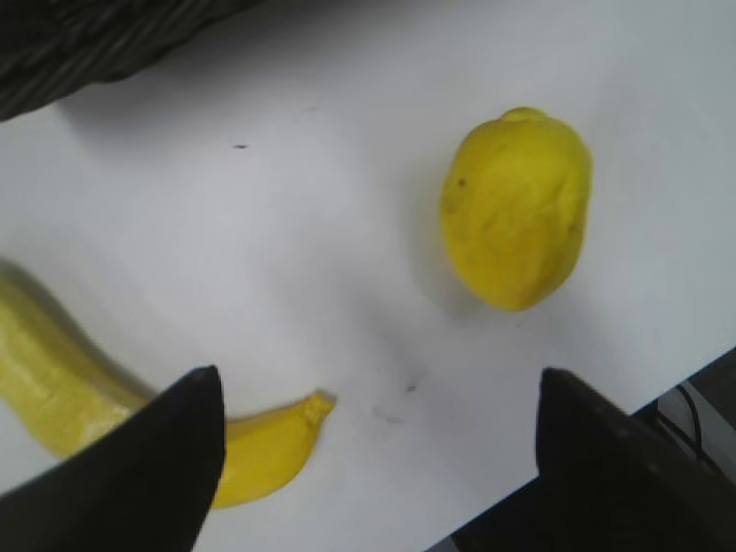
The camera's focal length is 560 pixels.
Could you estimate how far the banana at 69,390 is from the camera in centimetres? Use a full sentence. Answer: The estimated depth of the banana at 69,390 from the camera is 23.5 cm.
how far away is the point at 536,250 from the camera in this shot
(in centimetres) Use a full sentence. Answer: The distance from the camera to the point at 536,250 comes out to 20.6 cm.
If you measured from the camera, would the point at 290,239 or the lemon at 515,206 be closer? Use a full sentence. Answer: Between the point at 290,239 and the lemon at 515,206, the lens is nearest to the lemon at 515,206.
